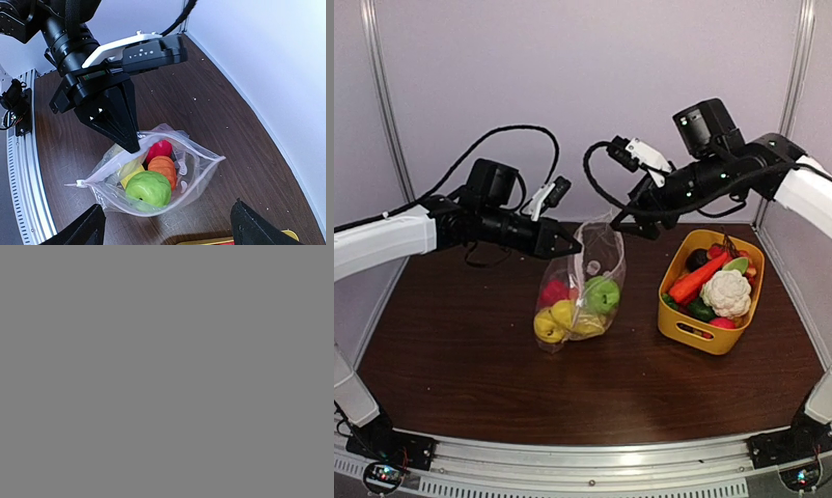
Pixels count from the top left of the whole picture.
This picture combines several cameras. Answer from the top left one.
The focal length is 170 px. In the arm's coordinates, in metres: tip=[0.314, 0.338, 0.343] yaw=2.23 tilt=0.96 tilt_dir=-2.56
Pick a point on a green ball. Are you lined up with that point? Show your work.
Green ball: pixel (148, 187)
Going straight down, the gripper lands at: (153, 215)
Gap right in the image ≈ -0.013 m
Gap up in the image ≈ 0.043 m
Image right, in the arm's axes = (cos(yaw), sin(yaw)) = (cos(2.23), sin(2.23)) = (-0.612, 0.790)
Image up, in the arm's axes = (-sin(yaw), cos(yaw)) = (-0.790, -0.612)
Move = gap right · image right + gap up · image up = -0.013 · (-0.612, 0.790) + 0.043 · (-0.790, -0.612) = (-0.026, -0.037) m
Target = tip + move = (0.314, 0.338) + (-0.026, -0.037) = (0.288, 0.301) m
Length of the move = √((-0.026)² + (-0.037)²) = 0.045 m
Lined up (within 0.02 m)? 0.045 ≥ 0.02, so no
